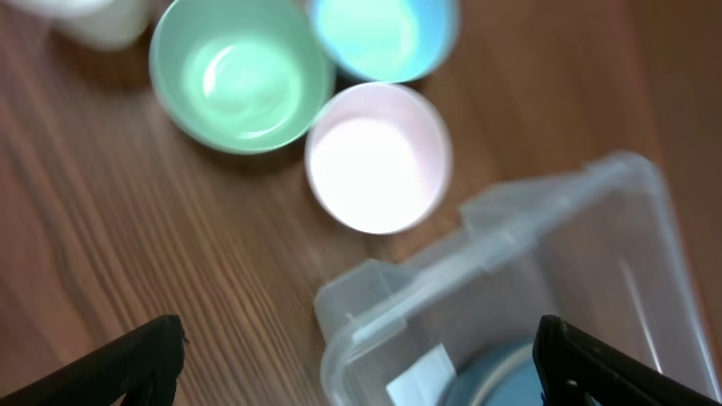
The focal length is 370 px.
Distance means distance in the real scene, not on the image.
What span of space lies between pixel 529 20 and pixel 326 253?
0.335 m

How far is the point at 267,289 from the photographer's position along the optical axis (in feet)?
1.028

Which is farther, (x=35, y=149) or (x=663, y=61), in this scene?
(x=663, y=61)

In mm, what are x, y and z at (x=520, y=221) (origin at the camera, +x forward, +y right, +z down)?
(237, 102, 11)

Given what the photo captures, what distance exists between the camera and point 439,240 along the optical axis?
36.8 cm

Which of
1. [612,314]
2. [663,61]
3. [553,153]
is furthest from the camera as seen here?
[663,61]

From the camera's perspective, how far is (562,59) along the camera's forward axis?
41.6 cm

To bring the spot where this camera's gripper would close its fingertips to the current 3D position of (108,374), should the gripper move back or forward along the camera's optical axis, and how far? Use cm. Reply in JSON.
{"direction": "back", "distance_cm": 2.7}

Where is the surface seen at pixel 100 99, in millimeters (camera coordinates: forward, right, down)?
(270, -195, -78)

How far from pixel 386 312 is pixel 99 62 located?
27.4 centimetres

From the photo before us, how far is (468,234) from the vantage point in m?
0.379

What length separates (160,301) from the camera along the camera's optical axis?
0.286 m

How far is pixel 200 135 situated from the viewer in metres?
0.272

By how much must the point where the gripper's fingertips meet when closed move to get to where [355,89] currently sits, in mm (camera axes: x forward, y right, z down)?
(188, -4, -122)

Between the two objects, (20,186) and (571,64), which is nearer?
(20,186)

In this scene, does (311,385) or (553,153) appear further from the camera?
(553,153)

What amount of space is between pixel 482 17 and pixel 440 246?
24.2cm

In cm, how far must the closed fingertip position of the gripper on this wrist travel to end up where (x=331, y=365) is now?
11.4

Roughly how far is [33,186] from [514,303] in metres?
0.443

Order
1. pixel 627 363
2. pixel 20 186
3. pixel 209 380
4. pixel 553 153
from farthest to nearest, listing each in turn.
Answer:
1. pixel 553 153
2. pixel 209 380
3. pixel 20 186
4. pixel 627 363

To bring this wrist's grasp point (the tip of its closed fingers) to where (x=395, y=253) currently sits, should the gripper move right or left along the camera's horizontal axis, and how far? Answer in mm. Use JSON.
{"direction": "right", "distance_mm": 32}

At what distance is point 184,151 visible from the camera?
28.9cm

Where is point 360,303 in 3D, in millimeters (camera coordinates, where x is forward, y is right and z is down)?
(337, -2, 92)

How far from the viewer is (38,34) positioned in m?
0.257

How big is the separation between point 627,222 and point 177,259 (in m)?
0.418

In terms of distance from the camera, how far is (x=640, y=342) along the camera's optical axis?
0.347 meters

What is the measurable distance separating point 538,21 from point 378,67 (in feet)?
0.679
